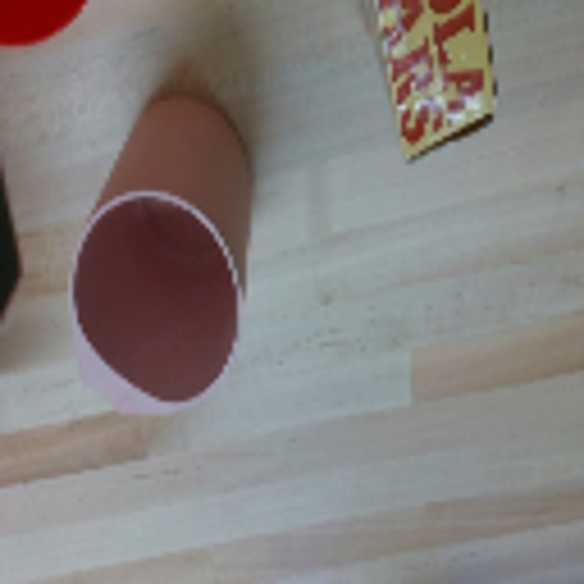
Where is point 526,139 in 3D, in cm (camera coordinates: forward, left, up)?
(31.1, -12.8, 6.2)

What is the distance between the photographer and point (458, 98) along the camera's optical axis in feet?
0.585

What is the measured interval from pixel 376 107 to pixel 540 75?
0.280 feet

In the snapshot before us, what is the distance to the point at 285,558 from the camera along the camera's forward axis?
42.5cm

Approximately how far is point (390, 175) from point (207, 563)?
0.847ft

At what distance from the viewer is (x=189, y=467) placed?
0.397m

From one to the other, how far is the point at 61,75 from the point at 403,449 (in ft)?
0.902

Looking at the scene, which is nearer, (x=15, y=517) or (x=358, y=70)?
(x=358, y=70)

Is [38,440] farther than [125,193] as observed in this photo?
Yes

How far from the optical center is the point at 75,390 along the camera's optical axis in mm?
377

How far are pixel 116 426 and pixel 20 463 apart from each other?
7.4 cm

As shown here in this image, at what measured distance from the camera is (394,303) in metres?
0.348

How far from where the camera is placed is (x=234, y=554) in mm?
425

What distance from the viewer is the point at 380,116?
0.310 meters

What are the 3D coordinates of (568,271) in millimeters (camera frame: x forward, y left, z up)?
(337, -163, 8)

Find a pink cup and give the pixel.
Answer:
(157, 276)

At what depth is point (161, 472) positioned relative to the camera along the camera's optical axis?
39.9 centimetres
